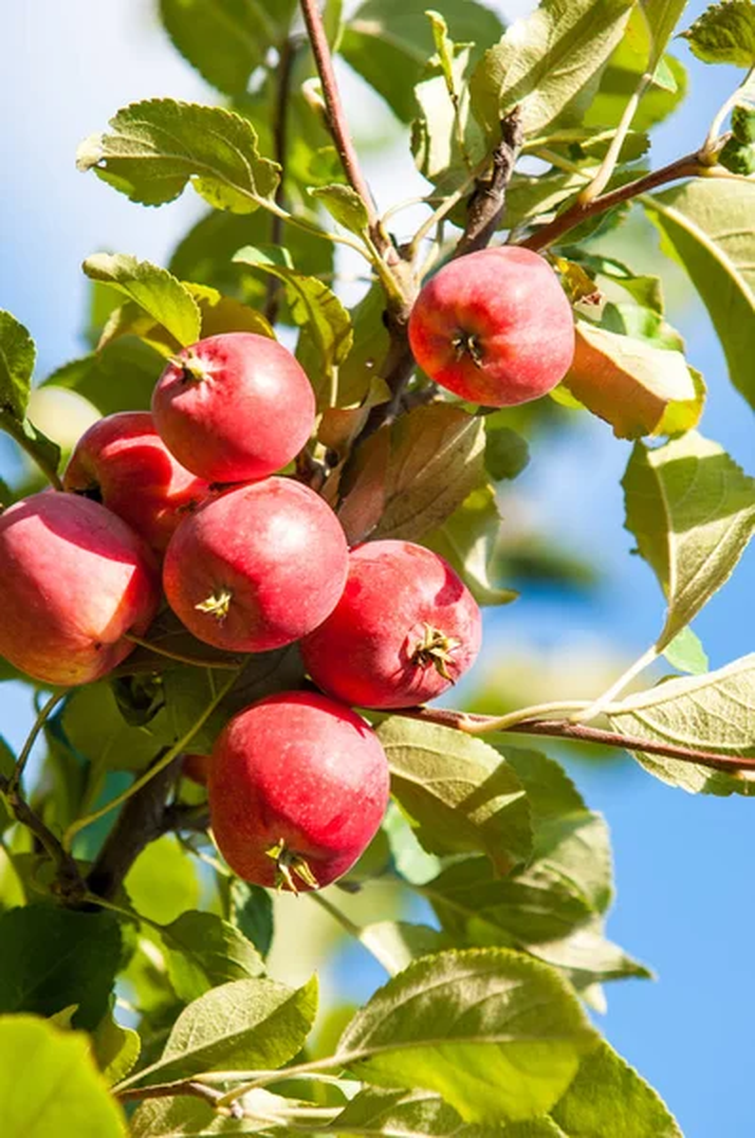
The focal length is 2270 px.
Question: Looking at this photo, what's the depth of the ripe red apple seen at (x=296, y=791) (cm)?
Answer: 57 centimetres

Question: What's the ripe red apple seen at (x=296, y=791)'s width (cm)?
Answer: 4 centimetres

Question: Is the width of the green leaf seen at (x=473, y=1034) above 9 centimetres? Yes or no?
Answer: no

